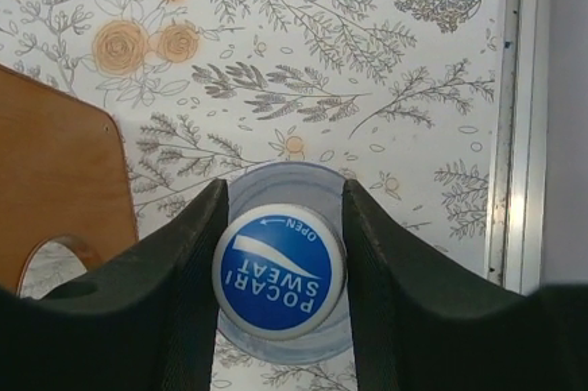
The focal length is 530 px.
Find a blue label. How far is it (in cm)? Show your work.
Pixel: (277, 264)
Opposite edges: (276, 215), (276, 329)
Size in the image = 329 - 215 = 114 px
Actual size ≈ 2.5 cm
Distance = focal length * actual size / size in the image = 530 * 2.5 / 114 = 11.6 cm
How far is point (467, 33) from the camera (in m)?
0.330
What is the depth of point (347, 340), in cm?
15.4
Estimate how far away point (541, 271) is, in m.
0.317
